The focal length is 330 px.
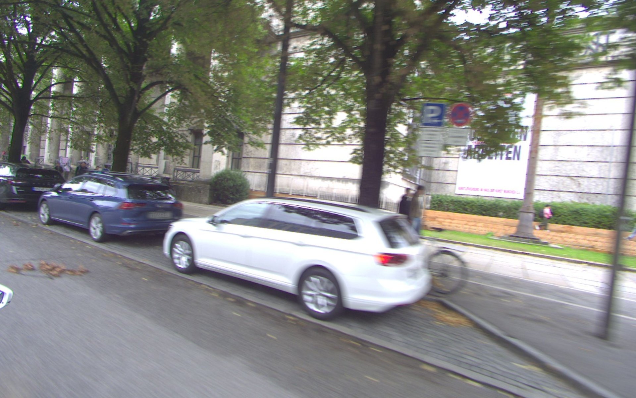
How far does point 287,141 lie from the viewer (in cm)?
2429

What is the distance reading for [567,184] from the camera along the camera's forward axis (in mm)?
24083

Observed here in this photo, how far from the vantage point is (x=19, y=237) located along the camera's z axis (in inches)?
278

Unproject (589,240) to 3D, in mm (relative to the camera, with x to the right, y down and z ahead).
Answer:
(13994, 1650, 16938)

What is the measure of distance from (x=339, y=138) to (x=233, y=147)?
4978 millimetres

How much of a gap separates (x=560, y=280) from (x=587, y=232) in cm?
1415

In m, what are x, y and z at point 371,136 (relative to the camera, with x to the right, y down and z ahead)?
(1.05, -1.38, 6.58)

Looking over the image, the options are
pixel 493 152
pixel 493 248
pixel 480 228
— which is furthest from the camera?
pixel 480 228

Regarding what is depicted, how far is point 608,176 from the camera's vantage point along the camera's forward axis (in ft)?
75.2

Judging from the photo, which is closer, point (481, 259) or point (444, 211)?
point (481, 259)

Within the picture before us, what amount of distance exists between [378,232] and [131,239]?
6.75 m

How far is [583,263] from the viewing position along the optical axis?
1106 cm

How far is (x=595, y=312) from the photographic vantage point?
17.7ft

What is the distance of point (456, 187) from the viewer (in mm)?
27936

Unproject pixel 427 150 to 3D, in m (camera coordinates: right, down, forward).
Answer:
(1.93, -0.99, 5.87)

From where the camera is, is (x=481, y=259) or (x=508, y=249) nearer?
(x=481, y=259)

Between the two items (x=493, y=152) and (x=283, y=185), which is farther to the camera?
(x=283, y=185)

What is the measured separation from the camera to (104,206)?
23.5ft

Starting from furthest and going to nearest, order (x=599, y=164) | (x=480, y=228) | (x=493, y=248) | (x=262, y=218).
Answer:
(x=599, y=164)
(x=480, y=228)
(x=493, y=248)
(x=262, y=218)

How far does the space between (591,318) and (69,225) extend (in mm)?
10878

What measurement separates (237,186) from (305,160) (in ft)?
17.7

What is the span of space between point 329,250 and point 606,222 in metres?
21.6

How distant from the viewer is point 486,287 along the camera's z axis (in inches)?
248
